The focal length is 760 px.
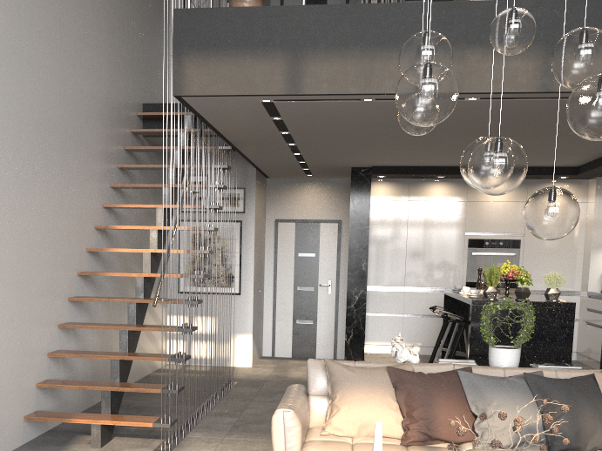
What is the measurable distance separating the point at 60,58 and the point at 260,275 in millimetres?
5067

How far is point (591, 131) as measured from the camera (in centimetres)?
297

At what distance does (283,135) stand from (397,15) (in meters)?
2.17

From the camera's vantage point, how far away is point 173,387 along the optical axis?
594cm

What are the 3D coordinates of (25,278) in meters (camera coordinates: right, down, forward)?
(-2.13, 0.40, 5.80)

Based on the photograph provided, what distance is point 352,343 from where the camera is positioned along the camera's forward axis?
32.5 ft

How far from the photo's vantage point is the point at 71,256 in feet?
22.2

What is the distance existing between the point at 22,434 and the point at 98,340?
1865 millimetres

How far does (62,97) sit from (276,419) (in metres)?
3.73

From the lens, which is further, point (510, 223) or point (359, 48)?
point (510, 223)

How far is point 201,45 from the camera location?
5.70 meters

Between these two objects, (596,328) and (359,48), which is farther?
(596,328)

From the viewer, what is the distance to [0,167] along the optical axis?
17.9 ft

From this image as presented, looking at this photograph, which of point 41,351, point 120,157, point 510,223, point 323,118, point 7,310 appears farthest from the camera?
point 510,223

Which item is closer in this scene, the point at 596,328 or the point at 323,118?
the point at 323,118

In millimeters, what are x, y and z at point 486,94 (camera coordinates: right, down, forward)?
(1270, -880, 5600)

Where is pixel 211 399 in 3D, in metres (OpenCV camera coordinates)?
(-0.92, 1.78, 7.67)

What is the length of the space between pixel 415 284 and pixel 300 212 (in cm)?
217

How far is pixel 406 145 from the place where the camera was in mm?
8081

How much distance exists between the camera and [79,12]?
7127 millimetres

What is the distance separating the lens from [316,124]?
6.84 m

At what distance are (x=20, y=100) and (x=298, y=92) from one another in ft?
6.85

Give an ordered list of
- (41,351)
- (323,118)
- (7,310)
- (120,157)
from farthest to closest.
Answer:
1. (120,157)
2. (323,118)
3. (41,351)
4. (7,310)
